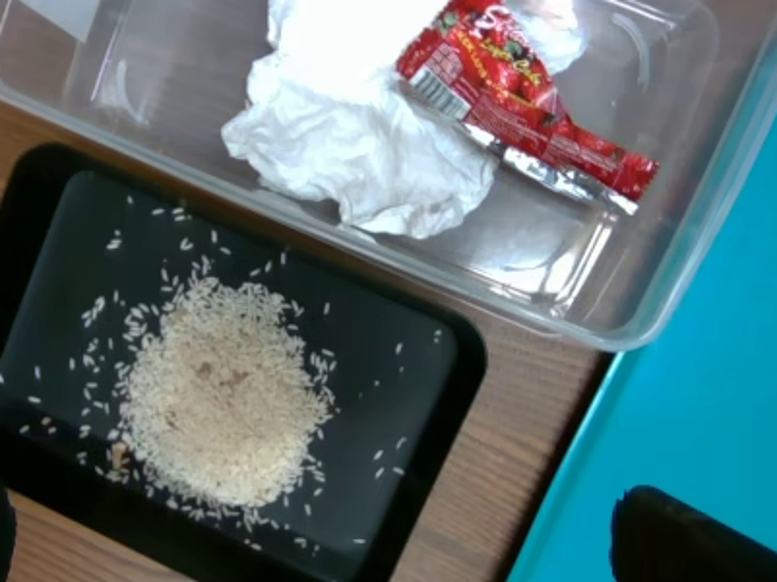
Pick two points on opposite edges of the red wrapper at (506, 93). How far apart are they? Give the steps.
True span ≈ 12.5 cm
Edges: (435, 22), (616, 203)
Apparent span = √((616 − 435)² + (203 − 22)²) = 256 px
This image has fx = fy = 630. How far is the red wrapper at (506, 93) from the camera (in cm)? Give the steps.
Distance = focal length × true span ÷ apparent span = 630 × 12.5 ÷ 256 = 30.8 cm
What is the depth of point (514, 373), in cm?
35.1
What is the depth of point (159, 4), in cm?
36.0
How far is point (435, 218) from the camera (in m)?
0.33
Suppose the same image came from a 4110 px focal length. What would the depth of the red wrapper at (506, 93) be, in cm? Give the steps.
Distance = focal length × true span ÷ apparent span = 4110 × 12.5 ÷ 256 = 200.7 cm
